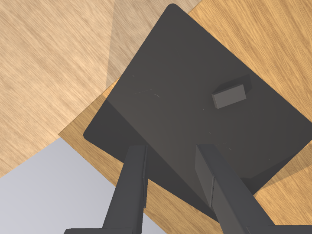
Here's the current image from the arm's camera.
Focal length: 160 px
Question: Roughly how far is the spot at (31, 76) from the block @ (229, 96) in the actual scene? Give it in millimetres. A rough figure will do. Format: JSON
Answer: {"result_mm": 1274}

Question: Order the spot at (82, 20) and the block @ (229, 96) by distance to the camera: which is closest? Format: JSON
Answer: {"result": "block @ (229, 96)"}

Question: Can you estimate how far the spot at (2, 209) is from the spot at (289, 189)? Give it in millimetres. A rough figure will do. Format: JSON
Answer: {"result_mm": 689}

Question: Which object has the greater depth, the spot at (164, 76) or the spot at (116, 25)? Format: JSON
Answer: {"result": "spot at (116, 25)"}

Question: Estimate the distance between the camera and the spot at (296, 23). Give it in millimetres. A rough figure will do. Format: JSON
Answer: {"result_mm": 332}

